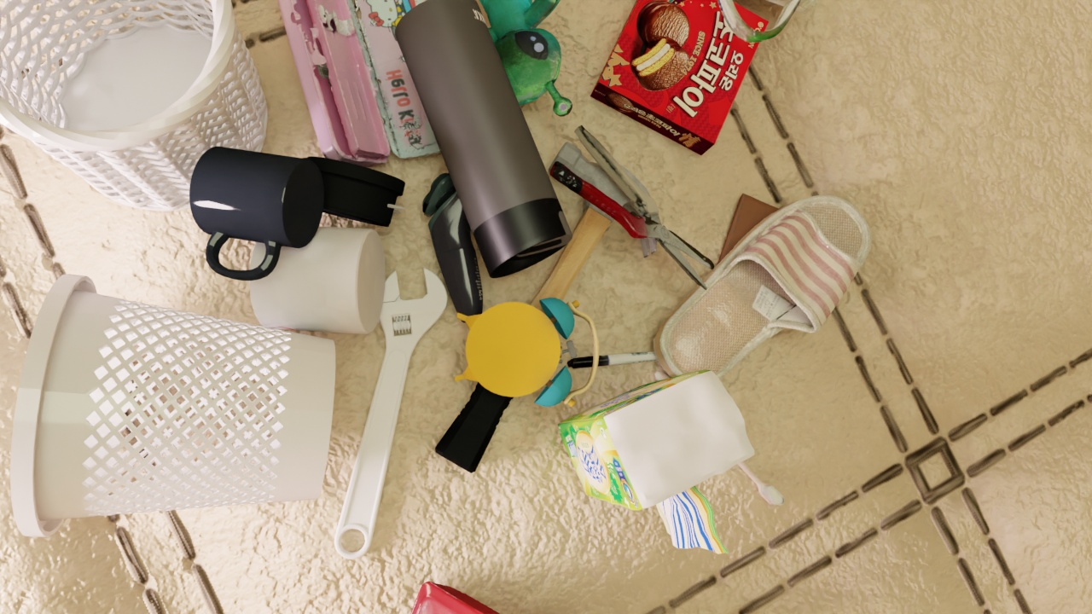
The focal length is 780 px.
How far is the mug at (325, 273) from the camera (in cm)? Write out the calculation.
Edge pixels: (248, 284), (384, 284)
Actual size ≈ 12.1 cm
Apparent size = 384 − 248 = 136 px
Distance from the camera = focal length × actual size ÷ apparent size = 780 × 12.1 ÷ 136 = 69.4 cm
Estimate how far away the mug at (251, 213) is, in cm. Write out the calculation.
Edge pixels: (189, 200), (324, 200)
Actual size ≈ 10.7 cm
Apparent size = 324 − 189 = 135 px
Distance from the camera = focal length × actual size ÷ apparent size = 780 × 10.7 ÷ 135 = 61.8 cm
